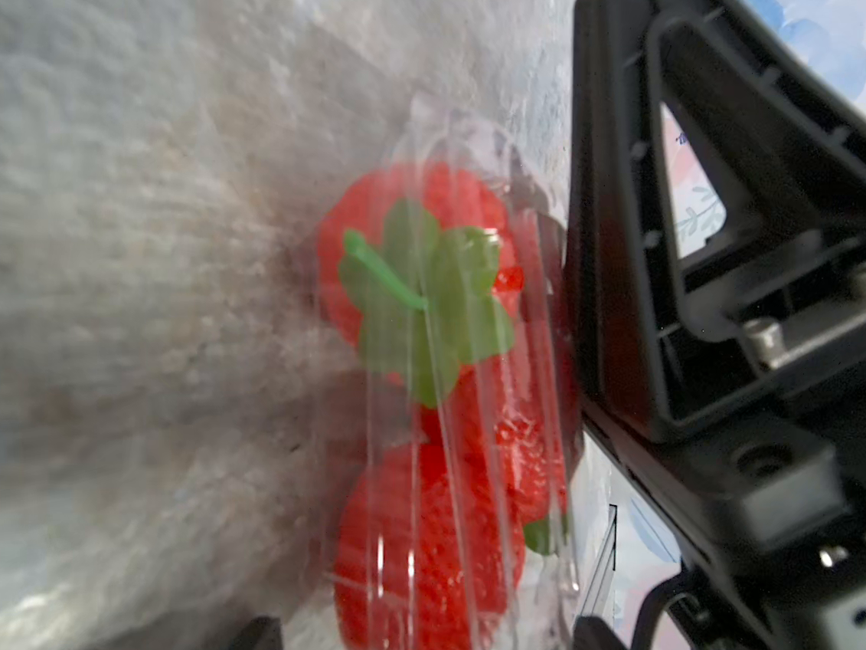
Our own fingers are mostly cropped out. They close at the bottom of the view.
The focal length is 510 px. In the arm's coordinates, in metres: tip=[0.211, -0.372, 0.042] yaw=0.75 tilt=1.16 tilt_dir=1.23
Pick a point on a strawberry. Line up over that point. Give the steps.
Strawberry: at (406, 582)
Going straight down, the gripper lands at: (428, 635)
Offset right in the image ≈ -0.002 m
Offset up in the image ≈ 0.010 m
Image right, in the arm's axes = (cos(yaw), sin(yaw)) = (cos(0.75), sin(0.75)) = (0.732, 0.682)
Image up, in the arm's axes = (-sin(yaw), cos(yaw)) = (-0.682, 0.732)
Move = offset right * image right + offset up * image up = -0.002 * (0.732, 0.682) + 0.010 * (-0.682, 0.732) = (-0.008, 0.006) m
New position = tip + move = (0.211, -0.372) + (-0.008, 0.006) = (0.203, -0.366) m
Length of the move = sqrt((-0.008)^2 + 0.006^2) = 0.010 m
Lined up to begin with (within 0.02 m)? 0.010 < 0.02, so yes
